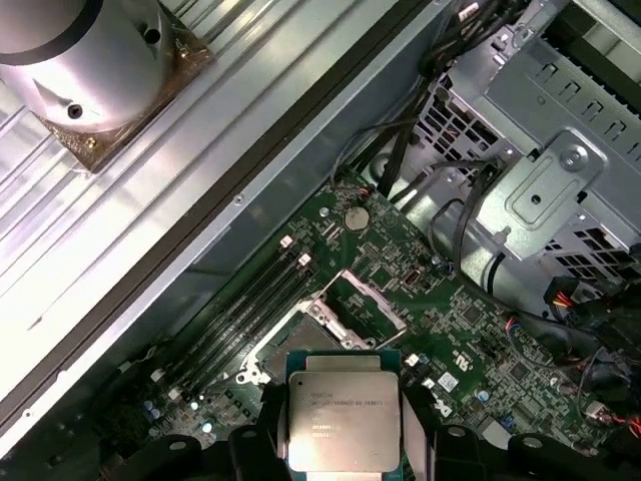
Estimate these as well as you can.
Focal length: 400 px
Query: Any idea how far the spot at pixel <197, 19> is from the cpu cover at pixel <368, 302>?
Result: 31.0 cm
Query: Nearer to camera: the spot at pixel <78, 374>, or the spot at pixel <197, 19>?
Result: the spot at pixel <78, 374>
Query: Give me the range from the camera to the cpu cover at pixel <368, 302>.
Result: 32.7 cm
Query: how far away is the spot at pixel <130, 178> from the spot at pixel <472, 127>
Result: 30.0 cm
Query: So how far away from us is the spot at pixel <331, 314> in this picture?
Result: 31.6 cm
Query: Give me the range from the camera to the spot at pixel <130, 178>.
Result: 37.0 cm
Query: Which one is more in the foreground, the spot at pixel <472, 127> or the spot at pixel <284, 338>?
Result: the spot at pixel <472, 127>
